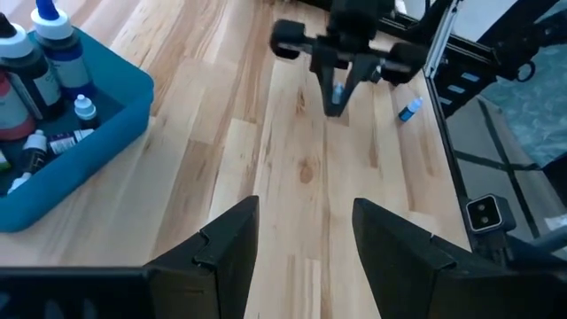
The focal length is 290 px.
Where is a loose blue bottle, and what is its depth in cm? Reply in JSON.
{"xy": [409, 110], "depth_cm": 49.7}
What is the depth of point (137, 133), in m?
0.327
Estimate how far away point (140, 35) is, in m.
0.421
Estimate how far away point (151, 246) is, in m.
0.282
